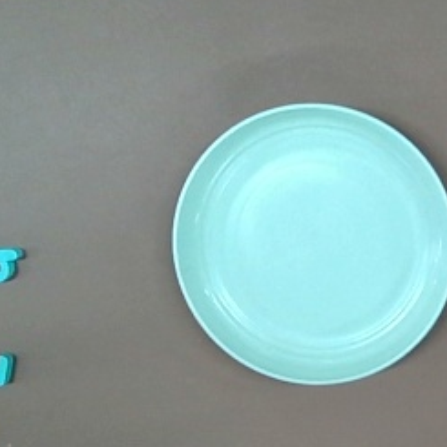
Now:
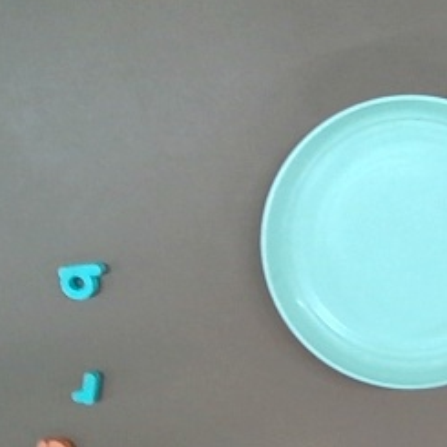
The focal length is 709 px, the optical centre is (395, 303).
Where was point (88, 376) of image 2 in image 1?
[1, 359]
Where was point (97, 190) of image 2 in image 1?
[17, 178]
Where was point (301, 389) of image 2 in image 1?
[210, 380]
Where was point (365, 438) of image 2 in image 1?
[270, 431]
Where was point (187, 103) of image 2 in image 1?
[108, 98]
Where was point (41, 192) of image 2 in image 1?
out of view
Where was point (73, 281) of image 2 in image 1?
out of view
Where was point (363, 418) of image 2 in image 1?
[269, 411]
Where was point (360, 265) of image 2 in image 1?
[269, 263]
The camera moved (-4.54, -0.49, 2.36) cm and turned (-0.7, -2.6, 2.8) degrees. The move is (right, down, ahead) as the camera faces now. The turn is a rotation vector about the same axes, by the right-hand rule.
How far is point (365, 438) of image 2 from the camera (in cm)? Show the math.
Match in image 1: (270, 431)
Lens distortion: small
With the camera's turn undone = (270, 431) rotated by (0.7, 2.6, -2.8) degrees = (309, 426)
Shift in x = 309 − 365 = -56 px
Pixels from centre = 309 − 395 = -86 px
Depth = (focal length × move right − pixels from centre × move ahead) ÷ shift = (709 × (-4.54) − (-86) × 2.36) ÷ (-56) = (-3218.86 − (-202.96)) ÷ (-56) = -3015.9 ÷ (-56) = 53.9 cm
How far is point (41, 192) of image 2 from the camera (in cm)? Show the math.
Match in image 1: out of view, so can't triangulate
Estimated depth ≈ 50.0 cm
